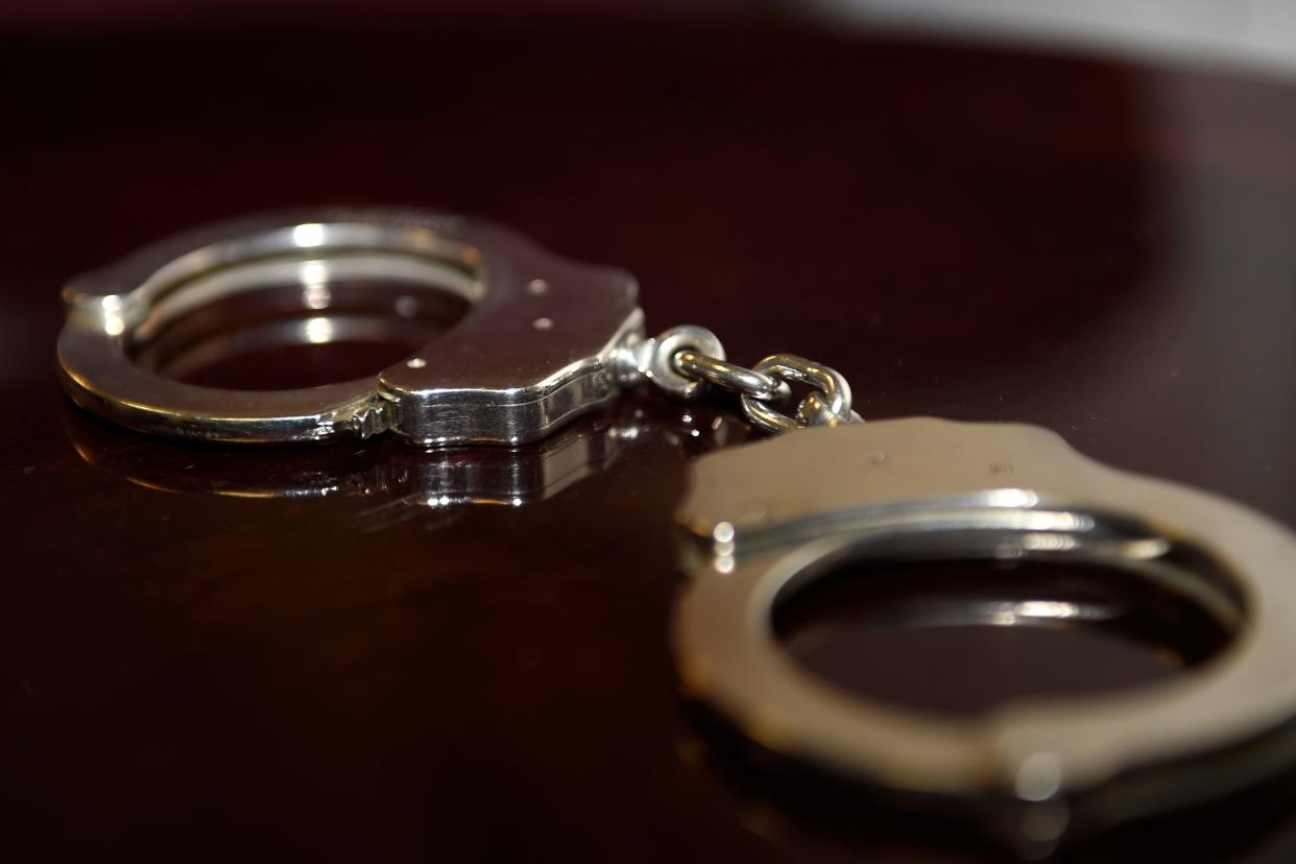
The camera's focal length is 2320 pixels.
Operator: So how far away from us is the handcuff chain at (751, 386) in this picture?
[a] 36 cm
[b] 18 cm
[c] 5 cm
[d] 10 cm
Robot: [a] 36 cm
